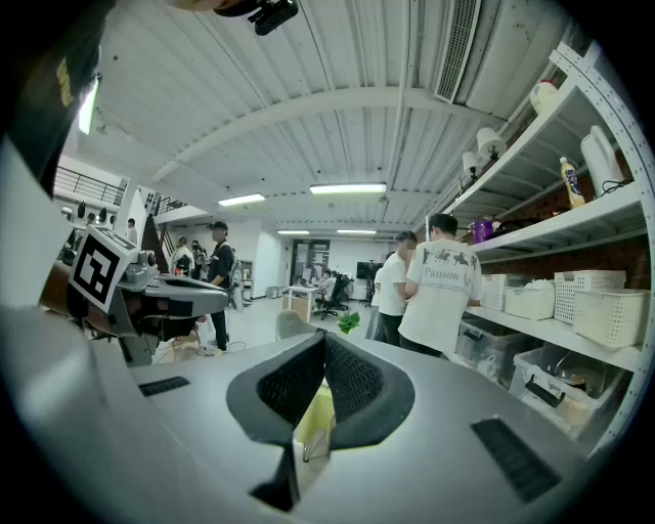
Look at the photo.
- ok so the surface at [338, 264] and the surface at [211, 135], which one is further away from the camera in this shot
- The surface at [338, 264], it's more distant.
- I'd like to know the distance between the surface at [210, 169] and the surface at [211, 135].
- Straight line: 1.01 meters.
- Please determine whether the surface at [272, 321] is closer to the camera than the surface at [210, 169].
- no
